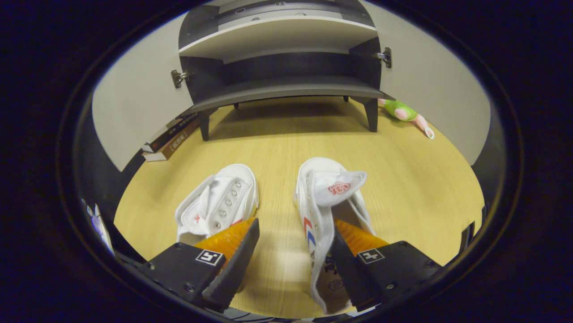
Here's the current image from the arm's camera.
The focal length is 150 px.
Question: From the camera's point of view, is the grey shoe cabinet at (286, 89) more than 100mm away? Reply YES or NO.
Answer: YES

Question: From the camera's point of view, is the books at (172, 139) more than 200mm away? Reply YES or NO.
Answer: YES

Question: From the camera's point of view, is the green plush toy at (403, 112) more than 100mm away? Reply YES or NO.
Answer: YES

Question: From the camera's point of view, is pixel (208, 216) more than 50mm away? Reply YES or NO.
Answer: YES

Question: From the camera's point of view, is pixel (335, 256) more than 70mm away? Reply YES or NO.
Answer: YES

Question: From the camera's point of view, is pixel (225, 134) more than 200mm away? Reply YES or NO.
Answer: YES

